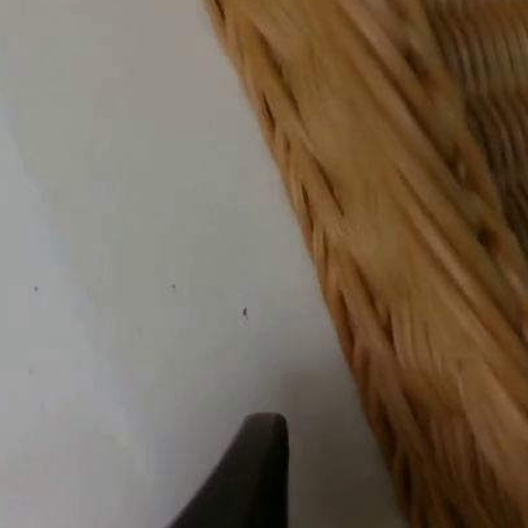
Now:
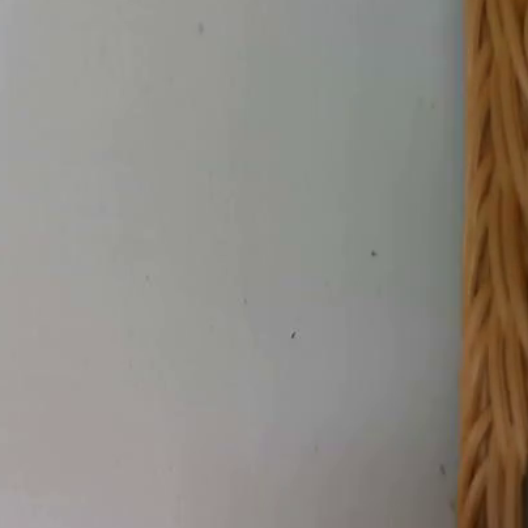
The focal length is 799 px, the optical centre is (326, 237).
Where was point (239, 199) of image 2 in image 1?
[159, 166]
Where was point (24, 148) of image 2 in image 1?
out of view
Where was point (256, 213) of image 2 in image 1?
[184, 178]
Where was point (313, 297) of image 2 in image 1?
[275, 259]
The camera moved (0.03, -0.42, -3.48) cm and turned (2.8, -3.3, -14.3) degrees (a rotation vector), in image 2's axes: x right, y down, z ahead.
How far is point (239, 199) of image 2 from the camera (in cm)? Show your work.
Same point in image 1: (159, 166)
Lens distortion: small
With the camera's turn undone = (159, 166) rotated by (-2.8, 3.3, 14.3) degrees = (224, 173)
Shift in y = 173 - 199 = -26 px
Pixels from centre = 173 - 237 = -64 px
Depth = (focal length * move down - pixels from centre * move ahead) / shift = (799 * (-0.42) - (-64) * (-3.48)) / (-26) = (-335.58 - 222.72) / (-26) = -558.3 / (-26) = 21.5 cm
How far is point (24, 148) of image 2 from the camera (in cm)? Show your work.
Same point in image 1: out of view, so can't triangulate
Depth by eye ~ 18.2 cm
